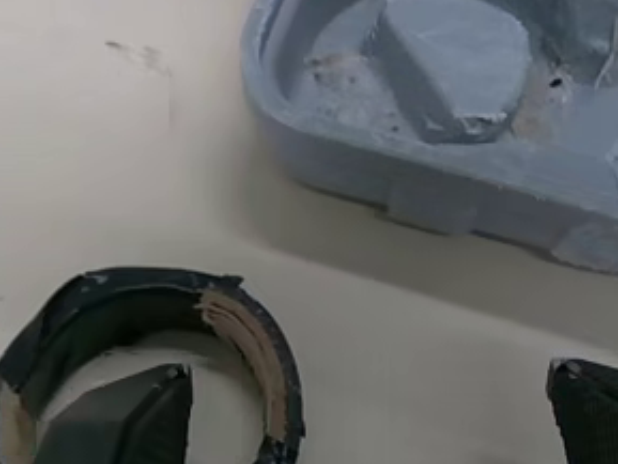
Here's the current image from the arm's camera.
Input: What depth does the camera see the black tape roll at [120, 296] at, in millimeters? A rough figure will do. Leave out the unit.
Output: 111
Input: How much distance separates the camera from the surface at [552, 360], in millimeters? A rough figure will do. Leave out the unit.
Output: 116
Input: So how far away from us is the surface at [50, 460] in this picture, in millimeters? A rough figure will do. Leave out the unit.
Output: 71
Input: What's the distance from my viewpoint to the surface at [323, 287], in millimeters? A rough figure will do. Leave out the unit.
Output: 124
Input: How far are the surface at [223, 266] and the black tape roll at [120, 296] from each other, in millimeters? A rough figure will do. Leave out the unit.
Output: 20
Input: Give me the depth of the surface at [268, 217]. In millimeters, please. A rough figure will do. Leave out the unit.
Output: 131
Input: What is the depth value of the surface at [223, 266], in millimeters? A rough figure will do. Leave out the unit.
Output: 127
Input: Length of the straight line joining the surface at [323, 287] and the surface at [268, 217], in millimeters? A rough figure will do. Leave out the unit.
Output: 15
